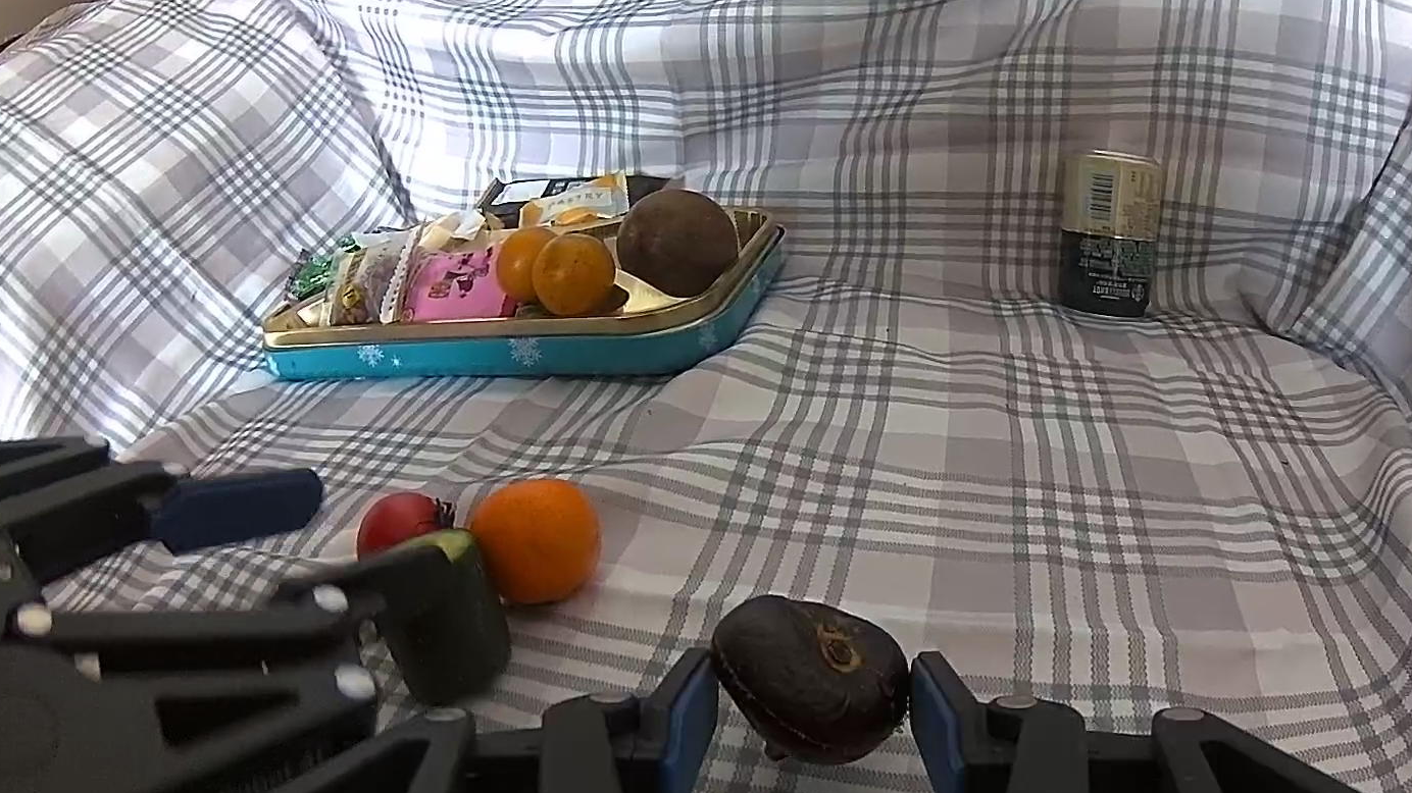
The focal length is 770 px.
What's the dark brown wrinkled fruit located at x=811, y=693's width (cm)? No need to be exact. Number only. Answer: 3
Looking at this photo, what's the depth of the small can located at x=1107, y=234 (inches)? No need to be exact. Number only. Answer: 15
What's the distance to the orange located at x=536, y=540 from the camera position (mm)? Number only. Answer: 207
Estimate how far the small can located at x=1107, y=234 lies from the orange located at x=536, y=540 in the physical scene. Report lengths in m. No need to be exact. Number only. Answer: 0.34
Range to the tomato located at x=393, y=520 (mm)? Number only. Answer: 215
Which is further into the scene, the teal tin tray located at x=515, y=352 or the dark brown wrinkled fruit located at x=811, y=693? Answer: teal tin tray
